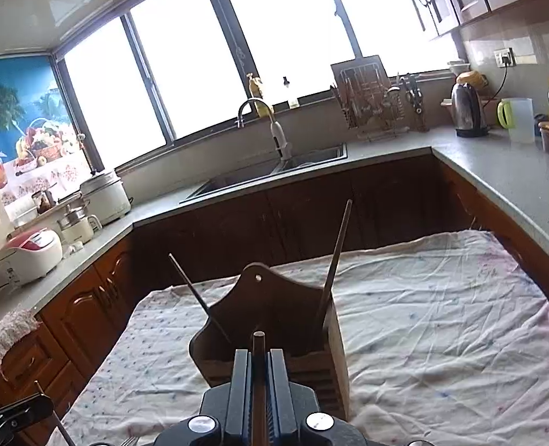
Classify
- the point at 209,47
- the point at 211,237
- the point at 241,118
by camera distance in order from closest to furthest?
the point at 211,237 < the point at 241,118 < the point at 209,47

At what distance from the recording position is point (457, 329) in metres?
0.387

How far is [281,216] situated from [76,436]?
3.768 ft

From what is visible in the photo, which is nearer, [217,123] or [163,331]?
[163,331]

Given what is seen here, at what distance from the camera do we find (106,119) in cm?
217.4

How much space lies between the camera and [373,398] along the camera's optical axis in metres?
0.334

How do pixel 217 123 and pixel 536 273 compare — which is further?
pixel 217 123

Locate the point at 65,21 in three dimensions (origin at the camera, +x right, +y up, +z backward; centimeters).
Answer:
(-143.5, 153.1, -170.0)

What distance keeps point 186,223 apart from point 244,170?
1.749ft

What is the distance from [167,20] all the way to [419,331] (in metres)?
2.289

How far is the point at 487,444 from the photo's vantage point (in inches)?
8.71

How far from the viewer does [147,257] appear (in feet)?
5.314

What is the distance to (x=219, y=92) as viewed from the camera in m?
1.997

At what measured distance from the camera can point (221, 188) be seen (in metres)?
1.571

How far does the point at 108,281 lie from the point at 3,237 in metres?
0.699

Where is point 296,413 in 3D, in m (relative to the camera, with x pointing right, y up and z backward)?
(0.007, -0.051, -0.079)

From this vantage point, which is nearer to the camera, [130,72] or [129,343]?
[129,343]

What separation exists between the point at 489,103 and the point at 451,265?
116.6 centimetres

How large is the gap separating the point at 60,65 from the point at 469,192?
274.0cm

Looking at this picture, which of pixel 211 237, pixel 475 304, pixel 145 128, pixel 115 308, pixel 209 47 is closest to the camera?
pixel 475 304

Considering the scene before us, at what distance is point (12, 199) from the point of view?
1.497 m

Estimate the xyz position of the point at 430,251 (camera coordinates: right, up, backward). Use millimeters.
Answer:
(291, -45, -570)

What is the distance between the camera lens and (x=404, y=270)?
55.4cm
